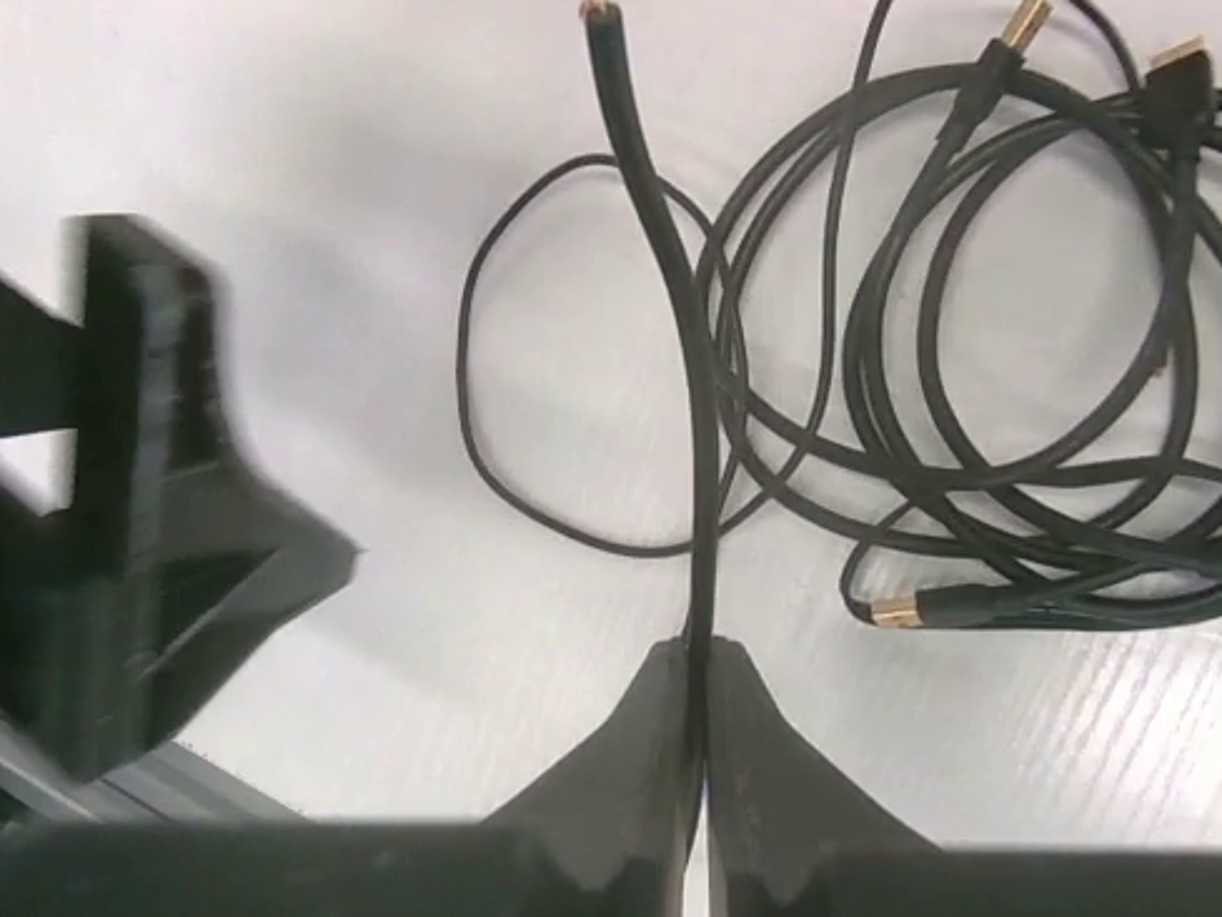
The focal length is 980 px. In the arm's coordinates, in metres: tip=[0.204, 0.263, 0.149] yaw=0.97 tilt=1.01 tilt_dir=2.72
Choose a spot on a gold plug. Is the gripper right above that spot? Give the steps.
Gold plug: at (1035, 8)
Spot straight below the gripper: (840, 649)
Error right in the image ≈ 0.059 m
Error up in the image ≈ 0.169 m
Image right, in the arm's axes = (cos(yaw), sin(yaw)) = (cos(0.97), sin(0.97)) = (0.565, 0.825)
Image up, in the arm's axes = (-sin(yaw), cos(yaw)) = (-0.825, 0.565)
Move = error right · image right + error up · image up = 0.059 · (0.565, 0.825) + 0.169 · (-0.825, 0.565) = (-0.106, 0.144) m
Goal = tip + move = (0.204, 0.263) + (-0.106, 0.144) = (0.098, 0.407) m
Length of the move = √((-0.106)² + 0.144²) = 0.179 m
Lined up (within 0.02 m)? 0.179 ≥ 0.02, so no
